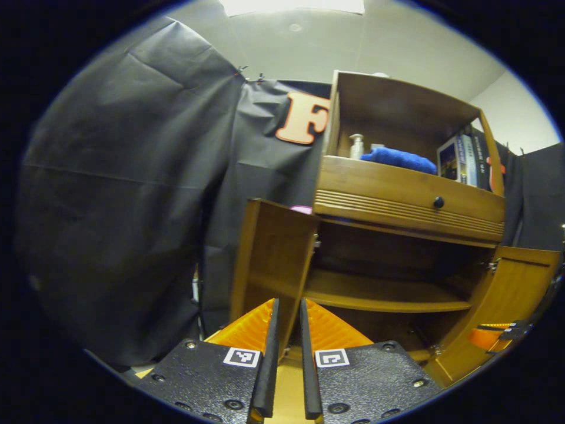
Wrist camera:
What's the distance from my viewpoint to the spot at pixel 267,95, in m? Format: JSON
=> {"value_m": 0.808}
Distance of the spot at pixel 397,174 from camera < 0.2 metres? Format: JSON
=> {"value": false}
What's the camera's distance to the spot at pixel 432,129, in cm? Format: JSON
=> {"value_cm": 54.9}
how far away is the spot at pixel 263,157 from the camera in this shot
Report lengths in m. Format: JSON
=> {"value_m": 0.745}
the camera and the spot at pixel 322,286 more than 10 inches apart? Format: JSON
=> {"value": true}
